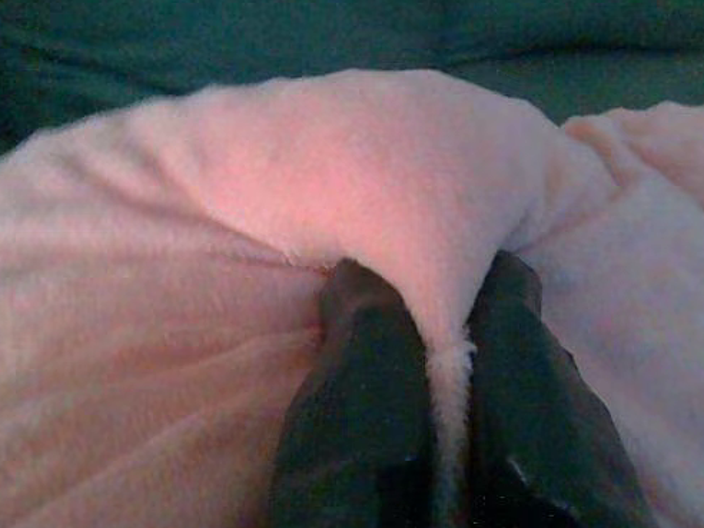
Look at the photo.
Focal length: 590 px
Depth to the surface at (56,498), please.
The surface at (56,498) sits about 7.1 centimetres away.

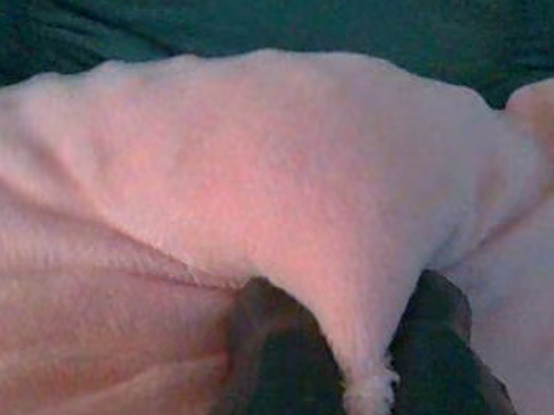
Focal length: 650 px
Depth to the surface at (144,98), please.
The surface at (144,98) sits about 12.0 centimetres away.

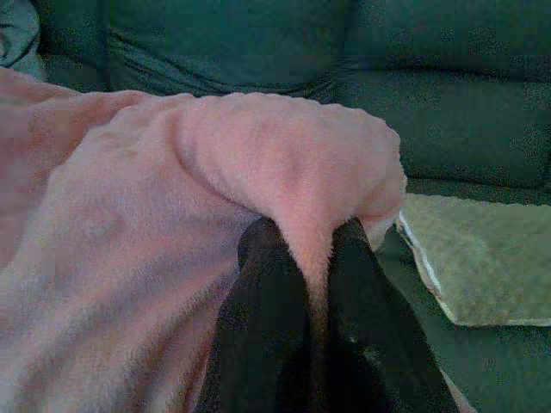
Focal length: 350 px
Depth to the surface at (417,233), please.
The surface at (417,233) sits about 53.2 centimetres away.

